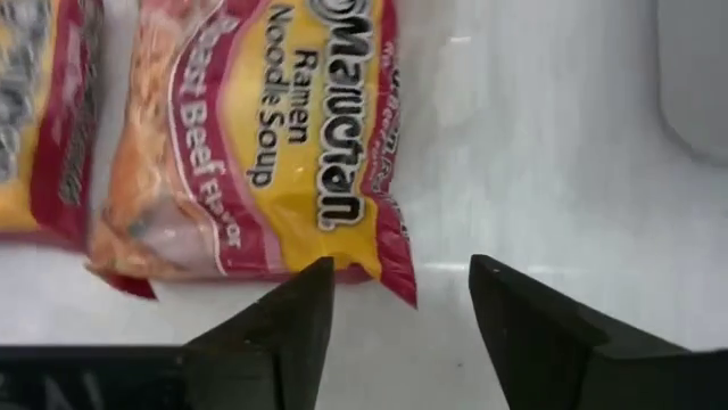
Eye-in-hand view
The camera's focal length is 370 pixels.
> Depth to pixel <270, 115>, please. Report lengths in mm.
111 mm
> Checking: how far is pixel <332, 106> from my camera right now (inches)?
4.4 in
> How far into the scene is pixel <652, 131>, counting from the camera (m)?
0.148 m
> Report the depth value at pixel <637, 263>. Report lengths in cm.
13.3 cm
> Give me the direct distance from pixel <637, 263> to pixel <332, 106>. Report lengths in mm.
123 mm
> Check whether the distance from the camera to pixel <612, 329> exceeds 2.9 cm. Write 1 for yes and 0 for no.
1
